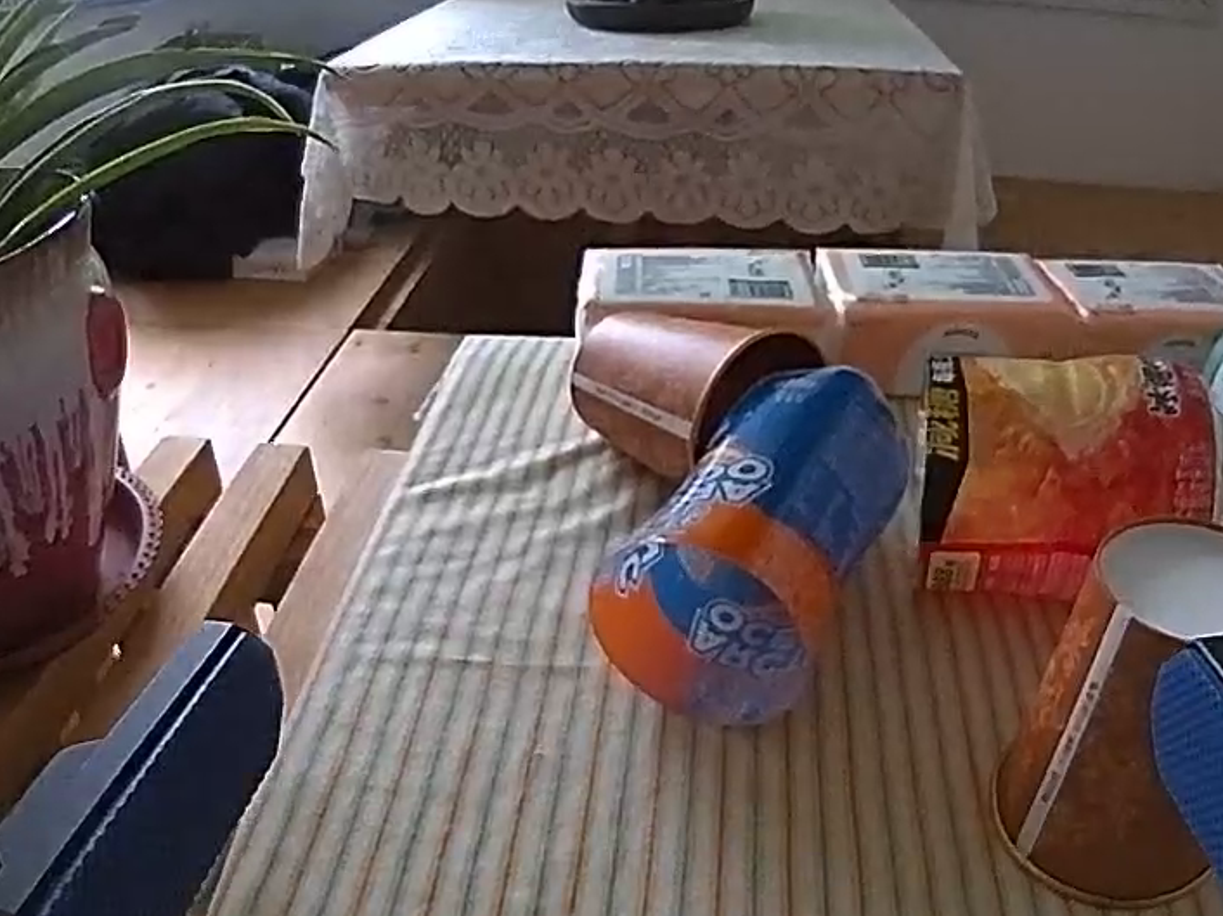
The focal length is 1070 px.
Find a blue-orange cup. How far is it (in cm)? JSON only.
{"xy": [750, 568], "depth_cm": 27.8}
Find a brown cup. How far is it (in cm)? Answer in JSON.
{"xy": [681, 378], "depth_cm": 38.3}
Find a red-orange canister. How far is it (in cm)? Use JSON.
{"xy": [1062, 473], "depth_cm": 31.8}
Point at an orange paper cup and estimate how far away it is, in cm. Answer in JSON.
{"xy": [1114, 750], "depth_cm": 22.8}
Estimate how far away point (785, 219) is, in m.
1.186
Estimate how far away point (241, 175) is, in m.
1.341
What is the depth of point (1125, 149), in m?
1.880
